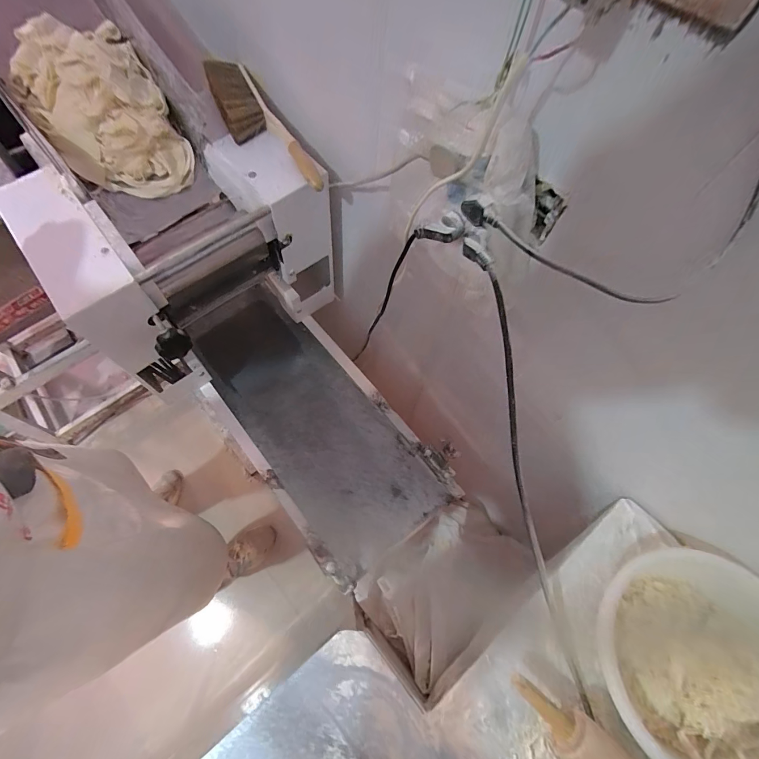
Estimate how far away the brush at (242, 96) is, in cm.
63.5
